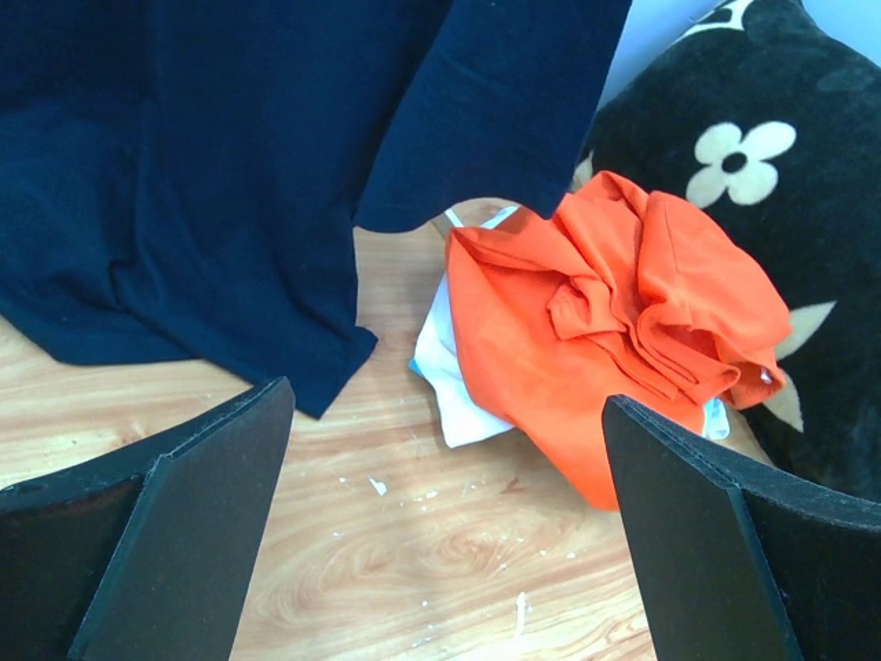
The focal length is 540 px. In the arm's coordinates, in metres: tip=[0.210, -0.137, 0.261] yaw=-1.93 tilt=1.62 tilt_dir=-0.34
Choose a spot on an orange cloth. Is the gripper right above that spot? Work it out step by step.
Orange cloth: pixel (625, 295)
Going straight down, the gripper lands at: (282, 626)
Offset right in the image ≈ 0.189 m
Offset up in the image ≈ 0.228 m
Image right, in the arm's axes = (cos(yaw), sin(yaw)) = (cos(-1.93), sin(-1.93)) = (-0.352, -0.936)
Image up, in the arm's axes = (-sin(yaw), cos(yaw)) = (0.936, -0.352)
Move = offset right × image right + offset up × image up = 0.189 × (-0.352, -0.936) + 0.228 × (0.936, -0.352) = (0.147, -0.257) m
New position = tip + move = (0.210, -0.137) + (0.147, -0.257) = (0.357, -0.394) m
Distance to move = √(0.147² + (-0.257)²) = 0.296 m
Lined up (within 0.02 m)? 0.296 ≥ 0.02, so no
